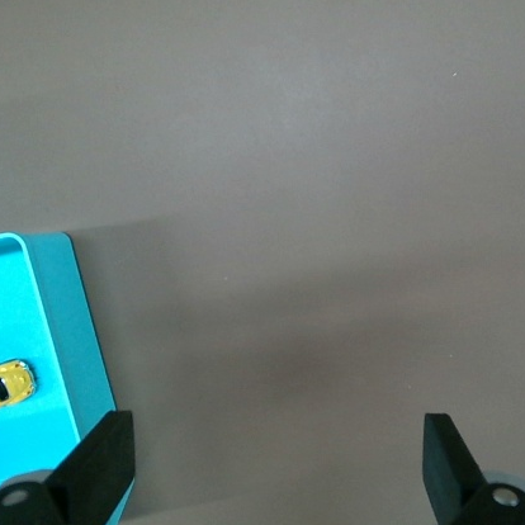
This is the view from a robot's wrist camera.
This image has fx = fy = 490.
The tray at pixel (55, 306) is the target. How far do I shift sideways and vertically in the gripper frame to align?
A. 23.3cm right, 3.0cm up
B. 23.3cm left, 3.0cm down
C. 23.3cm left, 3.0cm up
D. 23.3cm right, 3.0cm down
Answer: B. 23.3cm left, 3.0cm down
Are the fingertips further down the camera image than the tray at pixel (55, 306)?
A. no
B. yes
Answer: B. yes
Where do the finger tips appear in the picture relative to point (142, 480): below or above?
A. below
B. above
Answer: B. above
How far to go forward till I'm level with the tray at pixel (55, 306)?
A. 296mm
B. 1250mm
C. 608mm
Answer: A. 296mm
